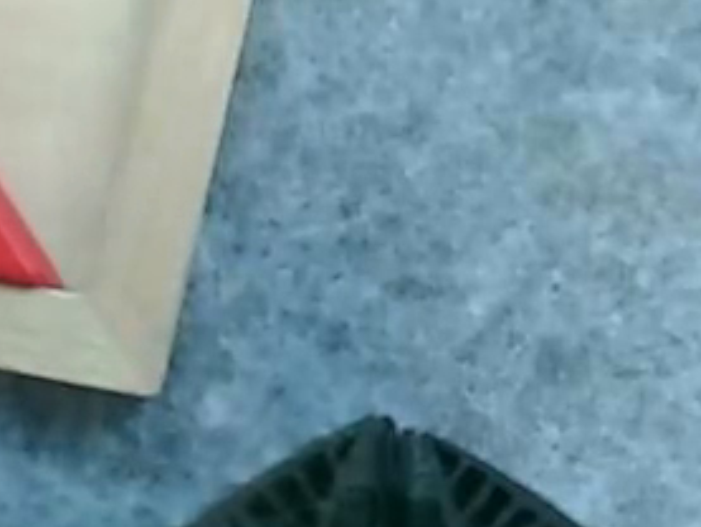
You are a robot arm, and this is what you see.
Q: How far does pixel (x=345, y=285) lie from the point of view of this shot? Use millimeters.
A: 139 millimeters
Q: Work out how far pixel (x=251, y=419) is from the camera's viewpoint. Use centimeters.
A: 13.8 centimeters
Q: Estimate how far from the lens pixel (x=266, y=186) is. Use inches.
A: 5.6 inches
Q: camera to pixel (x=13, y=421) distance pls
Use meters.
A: 0.140 meters
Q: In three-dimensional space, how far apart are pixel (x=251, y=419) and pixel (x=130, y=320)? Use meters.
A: 0.019 meters
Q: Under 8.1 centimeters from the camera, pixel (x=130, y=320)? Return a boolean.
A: false
